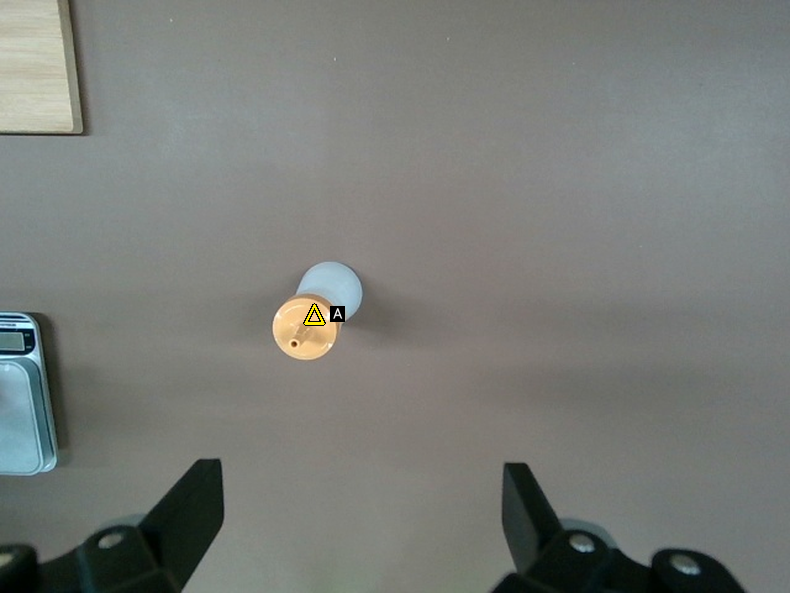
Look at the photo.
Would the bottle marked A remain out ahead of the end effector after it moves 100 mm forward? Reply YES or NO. YES.
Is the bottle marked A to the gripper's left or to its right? Confirmed: left.
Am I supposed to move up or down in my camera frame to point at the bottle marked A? Shift up, then it points at the bottle marked A.
